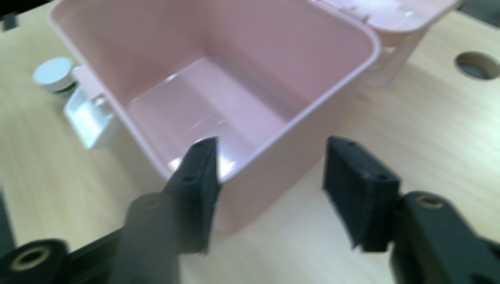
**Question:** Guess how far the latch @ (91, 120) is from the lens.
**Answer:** Estimated at 17.5 cm.

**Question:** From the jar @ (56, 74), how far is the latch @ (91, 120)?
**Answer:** It comes to 15.0 cm.

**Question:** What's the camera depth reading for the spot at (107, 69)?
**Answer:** Looks like 26.9 cm.

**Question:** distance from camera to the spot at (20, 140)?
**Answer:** Close to 29.7 cm.

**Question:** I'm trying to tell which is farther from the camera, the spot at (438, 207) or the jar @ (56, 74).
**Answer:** The more distant is the jar @ (56, 74).

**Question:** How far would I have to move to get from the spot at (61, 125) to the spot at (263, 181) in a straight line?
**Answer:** They're about 26.9 cm apart.

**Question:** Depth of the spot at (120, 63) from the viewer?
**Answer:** The spot at (120, 63) sits about 27.8 cm away.

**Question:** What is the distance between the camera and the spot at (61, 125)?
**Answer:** Its depth is about 30.4 cm.

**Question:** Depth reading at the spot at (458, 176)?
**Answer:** 24.3 cm, roughly.

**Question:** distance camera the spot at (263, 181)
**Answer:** I'd estimate 17.9 cm.

